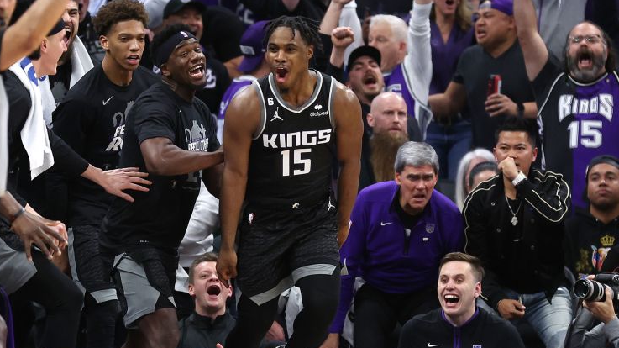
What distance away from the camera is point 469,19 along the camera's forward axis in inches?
893

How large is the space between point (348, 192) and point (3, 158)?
4.50m

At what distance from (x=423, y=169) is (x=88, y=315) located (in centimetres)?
322

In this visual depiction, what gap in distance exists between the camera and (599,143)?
19.6 m

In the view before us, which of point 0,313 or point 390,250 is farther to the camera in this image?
point 390,250

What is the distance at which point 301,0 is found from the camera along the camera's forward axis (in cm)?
2317

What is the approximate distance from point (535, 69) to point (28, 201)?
5.60m

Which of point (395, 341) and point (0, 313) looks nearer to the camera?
point (0, 313)

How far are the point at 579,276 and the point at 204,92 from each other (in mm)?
4692

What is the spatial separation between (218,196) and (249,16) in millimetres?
9713

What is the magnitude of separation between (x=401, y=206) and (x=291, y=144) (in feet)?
14.3

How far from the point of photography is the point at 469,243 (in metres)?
18.5

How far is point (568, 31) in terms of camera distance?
72.8 ft

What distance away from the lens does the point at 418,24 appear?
21.5 m

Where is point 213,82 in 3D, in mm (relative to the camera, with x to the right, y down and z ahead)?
(-771, -734, 21660)

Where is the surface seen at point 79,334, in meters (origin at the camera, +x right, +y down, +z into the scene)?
(-1.60, 1.11, 18.69)

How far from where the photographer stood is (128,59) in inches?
612

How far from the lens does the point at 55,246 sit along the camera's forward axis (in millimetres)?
12267

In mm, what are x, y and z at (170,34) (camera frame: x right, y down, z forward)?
(-787, -790, 15199)

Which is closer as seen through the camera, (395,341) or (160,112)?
(160,112)

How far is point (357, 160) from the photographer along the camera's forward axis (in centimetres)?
1462
